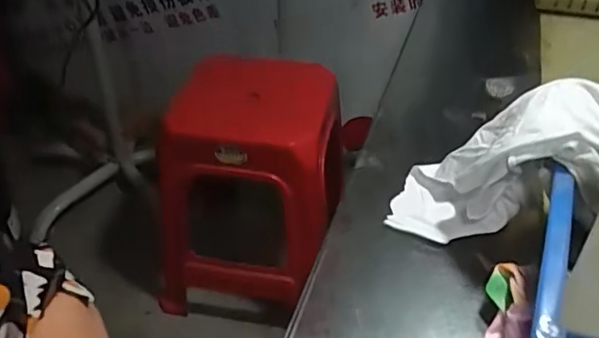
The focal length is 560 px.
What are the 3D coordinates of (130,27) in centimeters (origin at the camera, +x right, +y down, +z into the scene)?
(-61.4, -51.3, 205.2)

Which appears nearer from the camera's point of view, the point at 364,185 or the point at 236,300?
the point at 364,185

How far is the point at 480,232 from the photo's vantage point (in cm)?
42.3

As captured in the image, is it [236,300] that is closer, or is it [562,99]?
[562,99]

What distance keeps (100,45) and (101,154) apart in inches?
13.16

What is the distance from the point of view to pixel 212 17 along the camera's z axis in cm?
178.0

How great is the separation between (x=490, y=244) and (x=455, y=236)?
2.7cm

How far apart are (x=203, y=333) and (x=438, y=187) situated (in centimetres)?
93.6

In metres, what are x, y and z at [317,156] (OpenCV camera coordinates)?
(0.034, -0.024, 1.037)

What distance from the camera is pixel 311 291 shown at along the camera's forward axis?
393 mm

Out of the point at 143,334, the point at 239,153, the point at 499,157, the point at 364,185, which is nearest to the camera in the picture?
the point at 499,157

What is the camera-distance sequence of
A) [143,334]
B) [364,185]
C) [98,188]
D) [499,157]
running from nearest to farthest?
[499,157] < [364,185] < [143,334] < [98,188]

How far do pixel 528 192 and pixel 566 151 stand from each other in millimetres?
98

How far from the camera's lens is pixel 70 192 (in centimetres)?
170.7

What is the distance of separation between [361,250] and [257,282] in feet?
2.68

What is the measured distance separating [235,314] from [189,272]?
0.18 meters

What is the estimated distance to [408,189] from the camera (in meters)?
0.46

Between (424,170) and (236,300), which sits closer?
(424,170)

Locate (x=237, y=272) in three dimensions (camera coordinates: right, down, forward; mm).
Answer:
(-132, 221, 1192)

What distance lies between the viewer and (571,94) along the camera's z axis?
0.38 meters

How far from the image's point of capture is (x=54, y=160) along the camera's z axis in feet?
5.91

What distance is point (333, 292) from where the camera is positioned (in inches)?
15.30

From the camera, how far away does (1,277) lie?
0.27 meters
